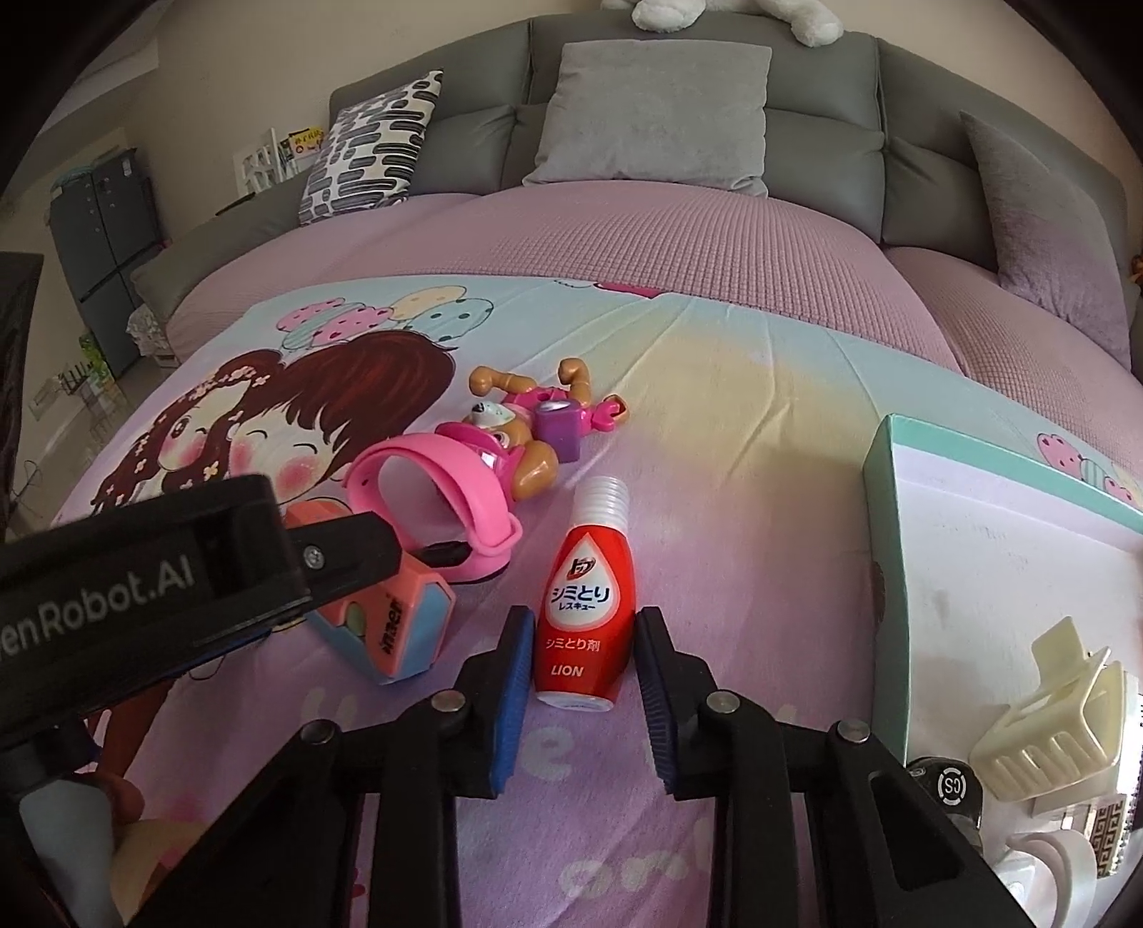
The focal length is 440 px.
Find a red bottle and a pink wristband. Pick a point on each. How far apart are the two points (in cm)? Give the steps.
Red bottle: at (585, 626), depth ~ 11.0 cm
Pink wristband: at (466, 481), depth ~ 12.0 cm
Offset in the image plane ~ 5.0 cm
Depth offset = 12.0 - 11.0 = 1.0 cm
Distance = sqrt(offset in the image plane**2 + depth offset**2) = sqrt(5.0**2 + 1.0**2) = 5.1 cm
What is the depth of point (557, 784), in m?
0.10
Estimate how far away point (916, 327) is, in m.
0.28
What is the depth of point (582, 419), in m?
0.16
